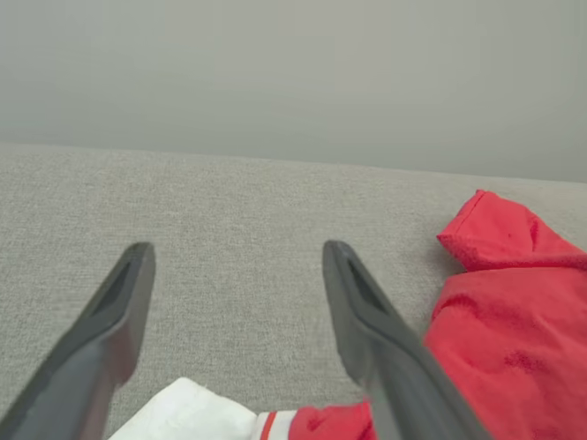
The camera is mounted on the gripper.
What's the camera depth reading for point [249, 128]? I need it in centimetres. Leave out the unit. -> 66.5
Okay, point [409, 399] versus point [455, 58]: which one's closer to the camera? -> point [409, 399]
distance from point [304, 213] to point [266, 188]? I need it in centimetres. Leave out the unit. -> 4.9
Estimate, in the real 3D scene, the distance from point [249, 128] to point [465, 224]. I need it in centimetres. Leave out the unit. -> 40.9
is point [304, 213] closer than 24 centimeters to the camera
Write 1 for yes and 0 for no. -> 0
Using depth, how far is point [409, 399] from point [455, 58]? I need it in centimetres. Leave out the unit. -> 66.4
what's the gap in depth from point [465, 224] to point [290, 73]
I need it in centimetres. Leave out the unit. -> 29.0
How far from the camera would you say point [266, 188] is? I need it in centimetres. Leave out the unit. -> 38.7
